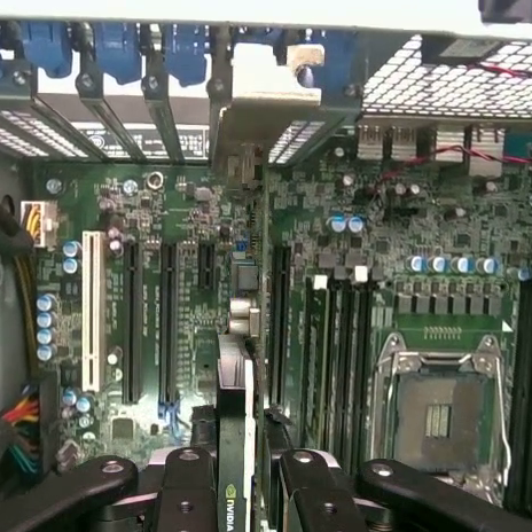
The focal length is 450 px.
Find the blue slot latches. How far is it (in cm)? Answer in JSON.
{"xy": [116, 52], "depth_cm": 12.5}
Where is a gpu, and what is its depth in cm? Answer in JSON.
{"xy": [237, 425], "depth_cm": 12.9}
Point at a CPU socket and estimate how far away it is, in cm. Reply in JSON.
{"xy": [447, 414], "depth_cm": 26.1}
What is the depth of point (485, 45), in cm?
10.9
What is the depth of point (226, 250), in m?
0.25
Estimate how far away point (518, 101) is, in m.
0.19
